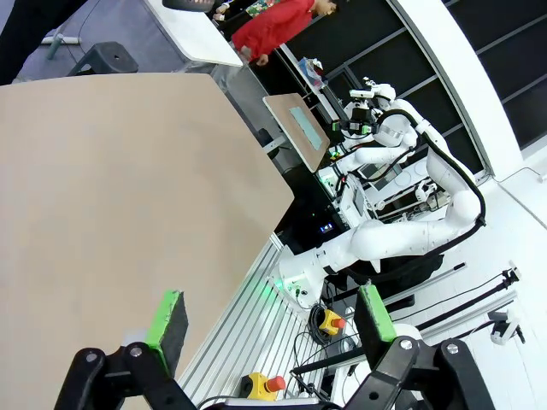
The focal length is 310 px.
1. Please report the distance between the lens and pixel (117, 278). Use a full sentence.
The depth of pixel (117, 278) is 43.7 cm.
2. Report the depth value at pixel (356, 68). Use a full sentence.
Pixel (356, 68) has a depth from the camera of 423.1 cm.
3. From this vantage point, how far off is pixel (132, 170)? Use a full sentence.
From where the picture was taken, pixel (132, 170) is about 56.9 cm away.
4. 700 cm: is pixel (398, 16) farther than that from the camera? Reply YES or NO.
NO
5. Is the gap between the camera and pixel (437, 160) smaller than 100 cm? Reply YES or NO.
YES
